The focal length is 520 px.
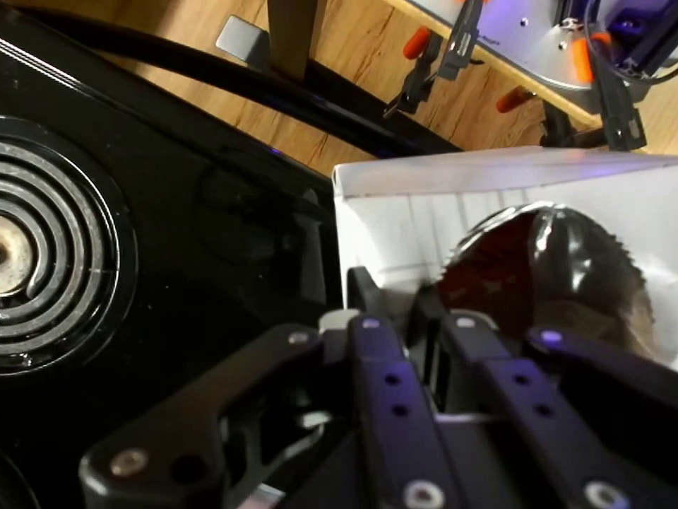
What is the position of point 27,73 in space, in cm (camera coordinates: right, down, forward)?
(-20.9, -12.2, 33.4)

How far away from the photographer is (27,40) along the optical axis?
329 millimetres

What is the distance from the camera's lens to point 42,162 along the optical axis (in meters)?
0.332

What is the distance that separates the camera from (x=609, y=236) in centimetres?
16.3

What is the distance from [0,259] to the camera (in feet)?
1.091

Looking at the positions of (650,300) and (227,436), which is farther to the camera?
(650,300)

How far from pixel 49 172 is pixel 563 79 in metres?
0.454

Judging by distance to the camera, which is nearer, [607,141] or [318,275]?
[318,275]

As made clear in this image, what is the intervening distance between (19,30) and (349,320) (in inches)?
12.95

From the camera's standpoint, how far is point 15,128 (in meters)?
0.333

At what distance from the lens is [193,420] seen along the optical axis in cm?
9.1

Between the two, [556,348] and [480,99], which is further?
[480,99]

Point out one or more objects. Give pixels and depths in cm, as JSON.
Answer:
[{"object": "black tabletop", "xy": [211, 283], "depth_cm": 36.3}]

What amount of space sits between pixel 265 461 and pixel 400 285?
0.066 meters

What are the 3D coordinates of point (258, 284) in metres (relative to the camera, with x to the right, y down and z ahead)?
(-0.057, 0.021, 0.366)

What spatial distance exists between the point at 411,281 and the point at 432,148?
35.5 centimetres

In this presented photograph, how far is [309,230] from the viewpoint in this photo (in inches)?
14.42

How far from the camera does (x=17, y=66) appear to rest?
13.10 inches
